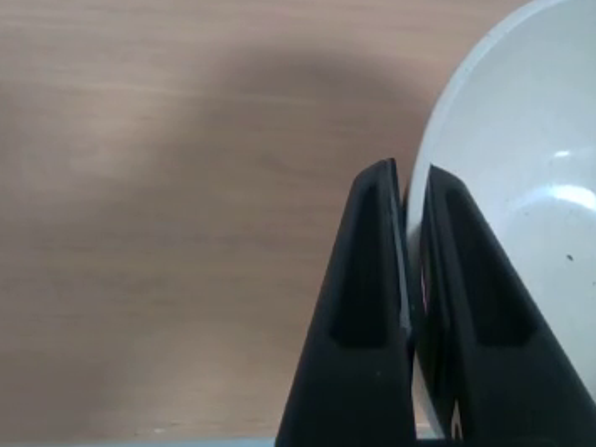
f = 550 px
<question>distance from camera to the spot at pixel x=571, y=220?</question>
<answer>around 16.7 cm</answer>
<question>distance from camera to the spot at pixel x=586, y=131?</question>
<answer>around 16.1 cm</answer>
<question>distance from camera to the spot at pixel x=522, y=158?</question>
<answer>around 16.1 cm</answer>
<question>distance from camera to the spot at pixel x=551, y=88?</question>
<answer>around 15.0 cm</answer>
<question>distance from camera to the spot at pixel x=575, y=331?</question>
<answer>around 16.3 cm</answer>
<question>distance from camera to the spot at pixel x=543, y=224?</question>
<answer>around 16.6 cm</answer>
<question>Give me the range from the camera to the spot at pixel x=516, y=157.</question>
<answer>around 16.0 cm</answer>
